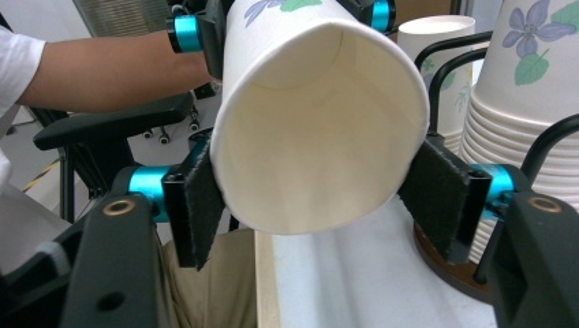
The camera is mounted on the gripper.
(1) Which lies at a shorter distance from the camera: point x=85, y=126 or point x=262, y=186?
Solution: Point x=262, y=186.
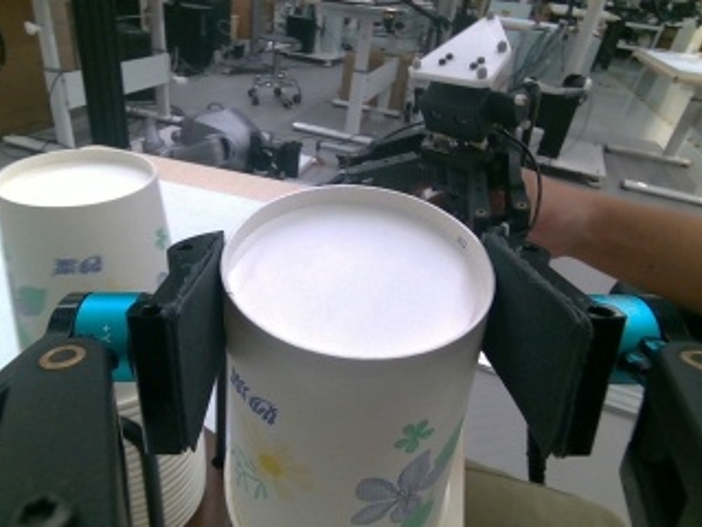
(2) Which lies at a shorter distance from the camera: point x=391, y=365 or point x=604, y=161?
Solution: Point x=391, y=365.
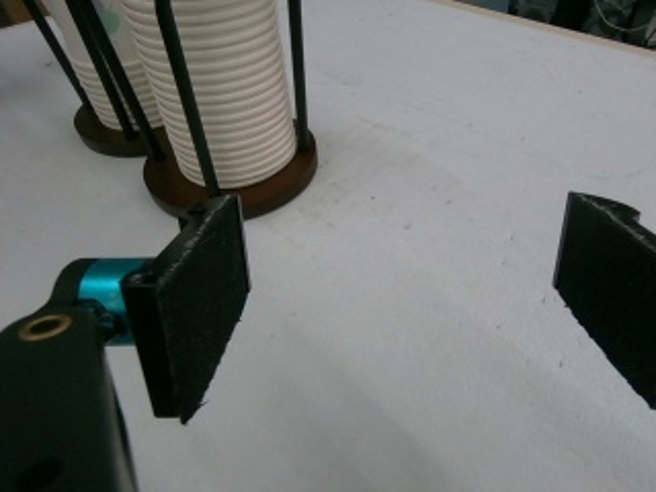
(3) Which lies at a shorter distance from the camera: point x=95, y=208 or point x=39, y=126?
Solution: Point x=95, y=208.
